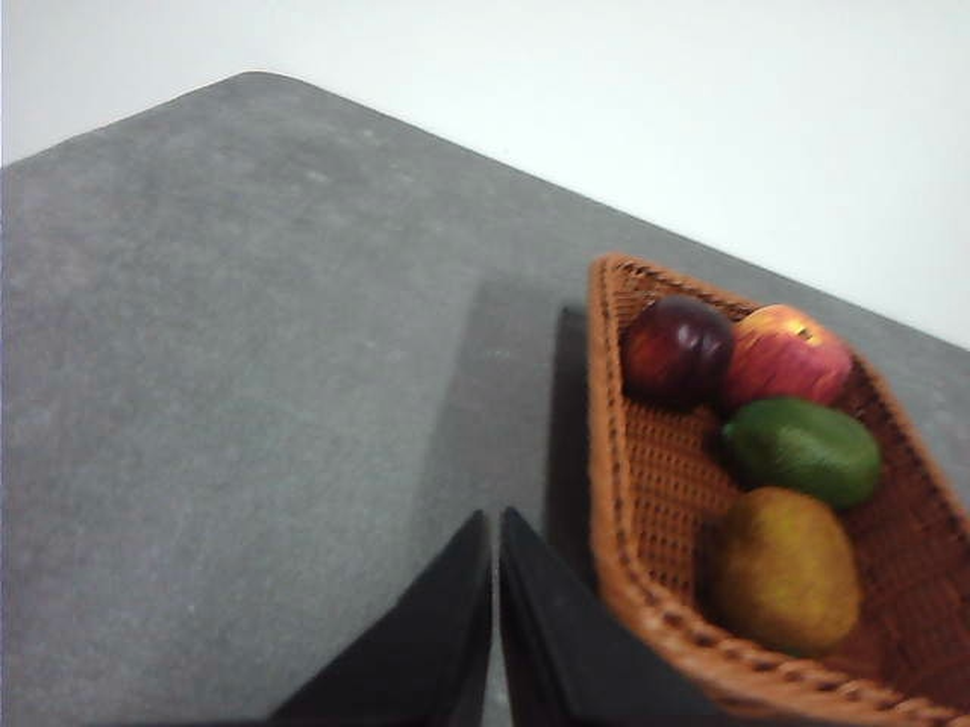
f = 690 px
A robot ignoring depth compares the image sizes of the red apple and the wifruit. Would it underestimate or overestimate the true size of the wifruit relative to the red apple?

Overestimate

Would the test x > width / 2 evaluate to true for the red apple?

Yes

If the red apple were picked up and set down right beside the wifruit, would it have moved mostly away from the camera or toward the camera?

Toward the camera

Taking the top-left corner as the origin, which would have the maximum y pixel coordinate, the wifruit or the red apple?

The wifruit

Sweeping a ruler's edge top-to-bottom across the picture, which object does it meet first, the wifruit or the dark purple fruit at [675, 349]?

The dark purple fruit

If the gripper's shell got scuffed by the wifruit, which side, right or left in the camera's view, would the scuff least likely be on?

Left

